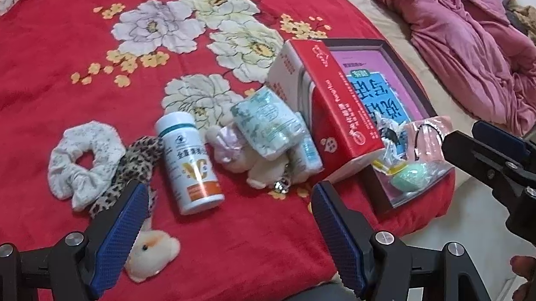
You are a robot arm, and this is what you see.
Which half of the photo should I crop off to keep the white scrunchie, left or right? Right
To push the white scrunchie away from the white bottle at pixel (197, 192), should I put my hand on the right or left side of the white scrunchie, as seen from the camera? Right
